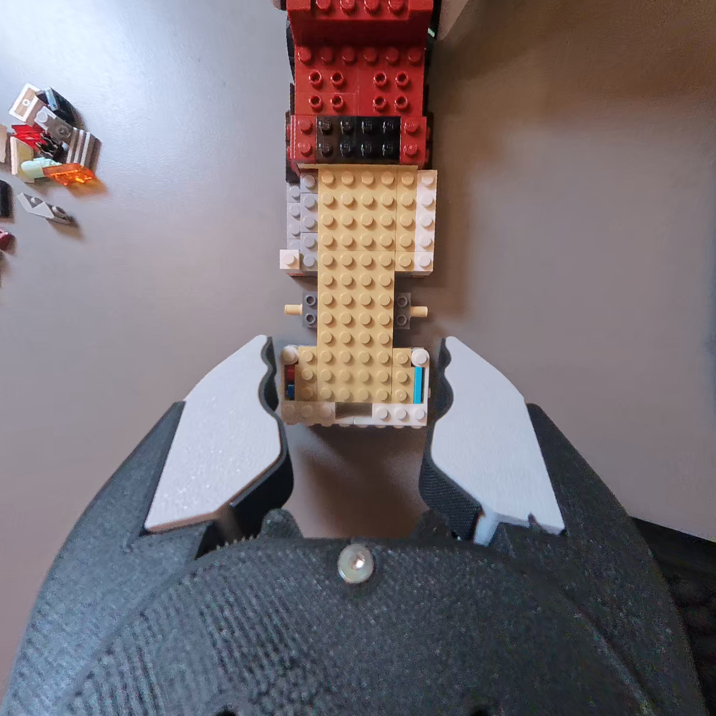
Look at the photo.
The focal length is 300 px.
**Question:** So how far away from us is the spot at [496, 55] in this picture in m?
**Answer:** 0.135

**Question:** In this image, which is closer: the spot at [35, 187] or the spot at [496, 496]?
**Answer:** spot at [496, 496]

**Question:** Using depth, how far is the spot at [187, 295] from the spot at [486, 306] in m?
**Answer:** 0.146

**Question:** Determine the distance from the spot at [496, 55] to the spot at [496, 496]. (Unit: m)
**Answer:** 0.183

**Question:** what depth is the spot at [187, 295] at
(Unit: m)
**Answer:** 0.147

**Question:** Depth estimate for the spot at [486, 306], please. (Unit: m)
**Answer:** 0.146

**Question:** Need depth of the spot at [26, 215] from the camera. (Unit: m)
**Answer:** 0.144

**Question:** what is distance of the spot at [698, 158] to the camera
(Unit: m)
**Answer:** 0.137

